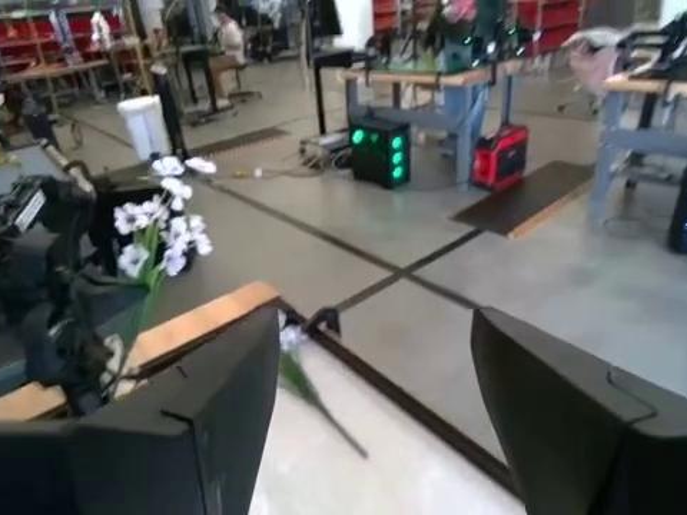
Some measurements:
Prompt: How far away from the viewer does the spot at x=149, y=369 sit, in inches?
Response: 31.6 in or so.

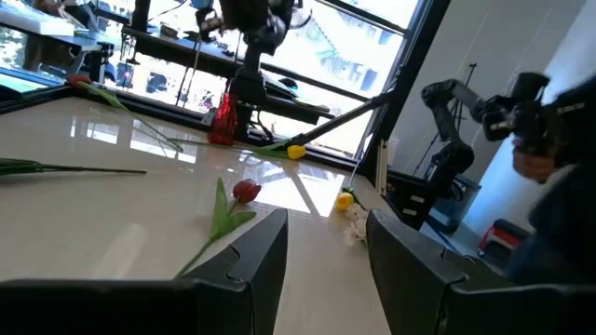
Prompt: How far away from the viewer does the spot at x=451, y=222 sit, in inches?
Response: 131.8 in or so.

